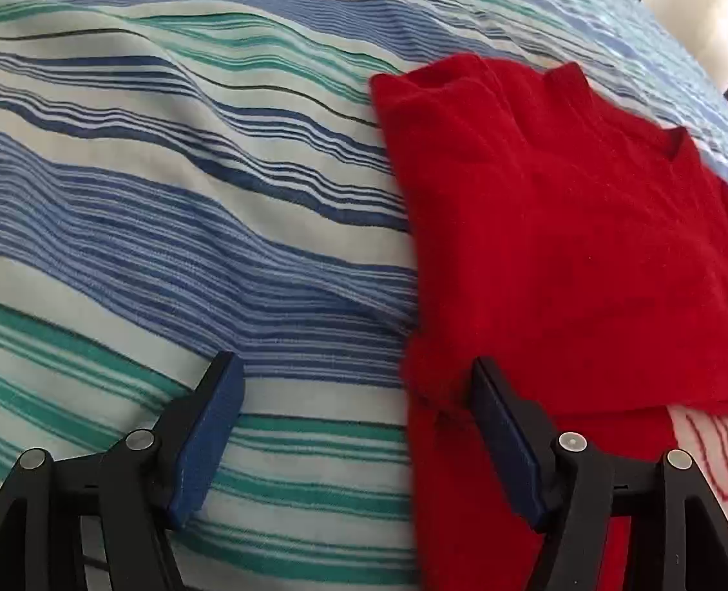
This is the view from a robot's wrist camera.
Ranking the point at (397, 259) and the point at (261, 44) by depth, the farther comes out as the point at (261, 44).
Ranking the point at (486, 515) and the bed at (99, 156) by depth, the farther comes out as the bed at (99, 156).
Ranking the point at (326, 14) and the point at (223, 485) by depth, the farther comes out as the point at (326, 14).
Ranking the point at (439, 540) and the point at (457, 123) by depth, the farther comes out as the point at (457, 123).
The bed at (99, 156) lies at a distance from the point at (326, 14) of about 18.3 centimetres.
